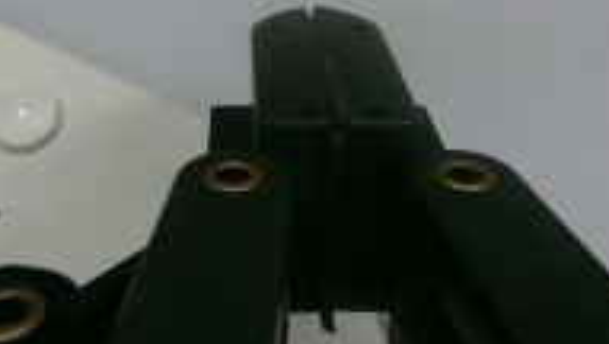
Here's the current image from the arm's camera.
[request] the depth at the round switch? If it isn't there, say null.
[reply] 13.3 cm or so.
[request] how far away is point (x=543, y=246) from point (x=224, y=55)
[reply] Approximately 12.8 cm.
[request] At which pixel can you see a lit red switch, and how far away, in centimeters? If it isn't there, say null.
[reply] null
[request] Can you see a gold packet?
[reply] no
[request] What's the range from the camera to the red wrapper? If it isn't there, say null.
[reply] null
